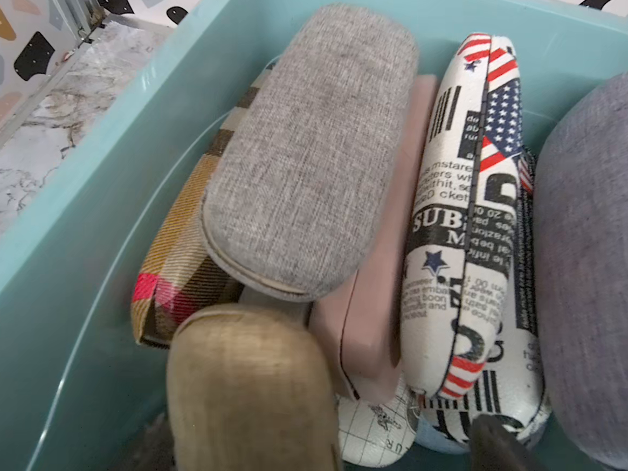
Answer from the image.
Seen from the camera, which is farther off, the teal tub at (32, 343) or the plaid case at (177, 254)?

plaid case

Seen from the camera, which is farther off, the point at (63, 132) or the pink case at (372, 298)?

point at (63, 132)

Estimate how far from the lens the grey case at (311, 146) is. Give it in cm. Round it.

13

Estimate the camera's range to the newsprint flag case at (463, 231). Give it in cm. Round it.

13

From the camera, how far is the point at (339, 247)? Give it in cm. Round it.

12

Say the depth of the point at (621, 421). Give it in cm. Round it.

11

